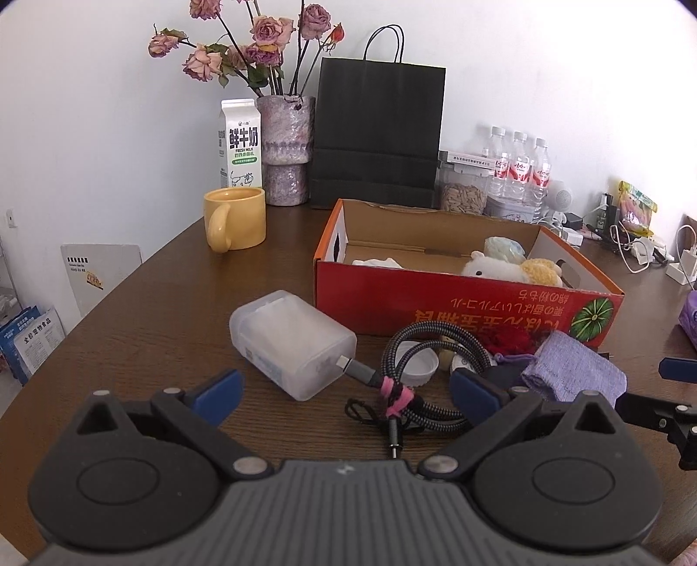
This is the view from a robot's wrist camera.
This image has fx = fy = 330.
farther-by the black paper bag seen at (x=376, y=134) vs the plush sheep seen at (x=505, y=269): 10 inches
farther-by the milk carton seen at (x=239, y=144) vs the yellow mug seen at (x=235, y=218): 5 inches
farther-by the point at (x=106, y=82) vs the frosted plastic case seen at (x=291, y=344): 15 inches
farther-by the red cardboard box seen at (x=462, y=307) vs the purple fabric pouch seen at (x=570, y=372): 3 inches
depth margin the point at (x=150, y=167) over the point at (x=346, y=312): 18 inches
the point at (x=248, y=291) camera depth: 14 inches
